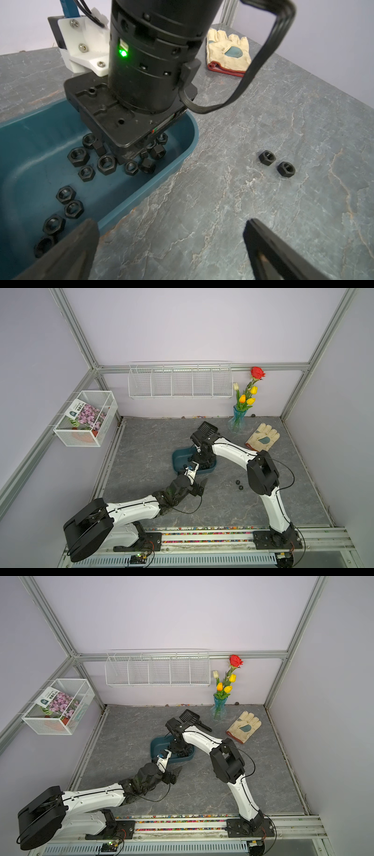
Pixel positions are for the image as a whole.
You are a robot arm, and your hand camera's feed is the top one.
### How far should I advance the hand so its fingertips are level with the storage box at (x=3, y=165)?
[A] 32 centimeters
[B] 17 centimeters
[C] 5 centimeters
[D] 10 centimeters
[D]

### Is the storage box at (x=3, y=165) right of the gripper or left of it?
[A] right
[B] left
[B]

